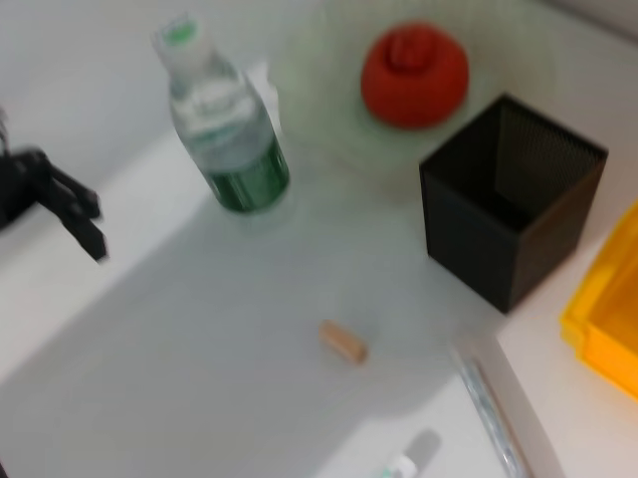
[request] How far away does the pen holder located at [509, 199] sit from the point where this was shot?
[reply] 16.7 inches.
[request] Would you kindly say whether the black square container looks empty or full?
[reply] The black square container looks empty.
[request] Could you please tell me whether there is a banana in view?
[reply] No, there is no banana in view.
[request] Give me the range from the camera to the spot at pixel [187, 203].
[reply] 19.6 inches.
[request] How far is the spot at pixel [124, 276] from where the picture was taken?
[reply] 18.5 inches.
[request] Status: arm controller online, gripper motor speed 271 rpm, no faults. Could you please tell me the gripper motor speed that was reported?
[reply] The reported gripper motor speed is 271 rpm.
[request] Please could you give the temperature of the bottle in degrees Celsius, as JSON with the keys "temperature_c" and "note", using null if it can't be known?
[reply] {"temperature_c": null, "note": "The bottle's temperature can't be told from a photo."}
